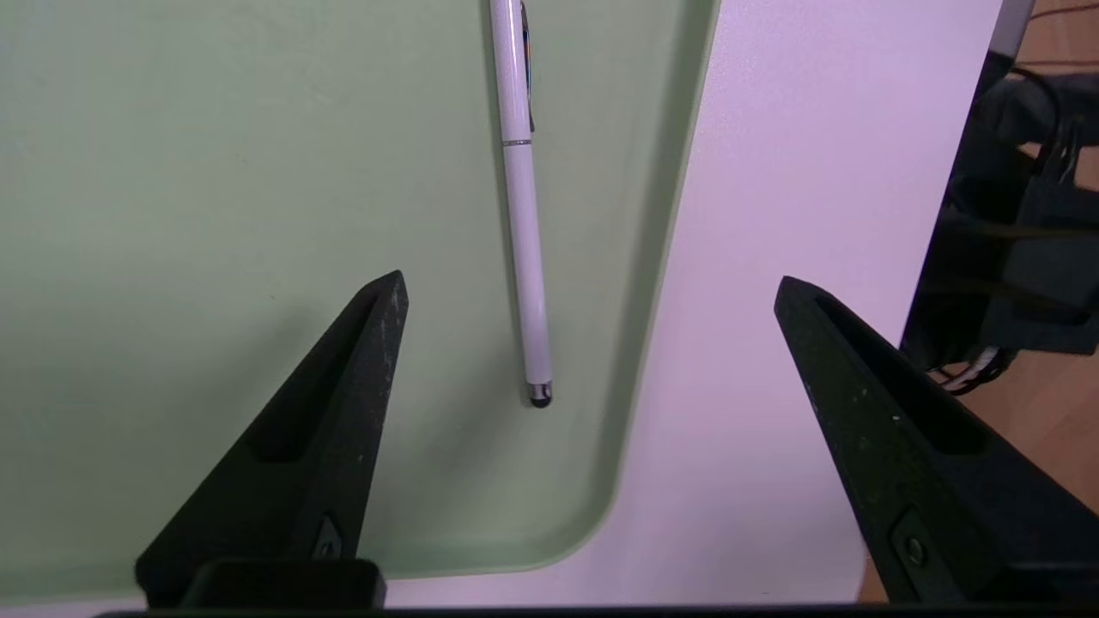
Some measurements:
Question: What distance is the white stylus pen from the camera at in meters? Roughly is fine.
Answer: about 0.19 meters

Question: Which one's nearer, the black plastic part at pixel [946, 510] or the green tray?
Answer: the black plastic part

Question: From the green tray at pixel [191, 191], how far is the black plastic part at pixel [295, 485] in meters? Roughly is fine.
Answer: about 0.12 meters

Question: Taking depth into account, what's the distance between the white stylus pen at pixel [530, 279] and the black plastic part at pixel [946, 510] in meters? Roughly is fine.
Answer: about 0.13 meters

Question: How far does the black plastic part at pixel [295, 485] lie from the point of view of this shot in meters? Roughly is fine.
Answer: about 0.07 meters

